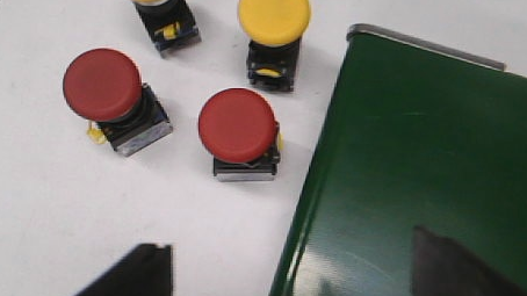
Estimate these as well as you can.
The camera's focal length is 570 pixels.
[INFO] the red button near (102,78) - width: 37 mm
[INFO] lens-to-red button near (102,78) distance: 287 mm
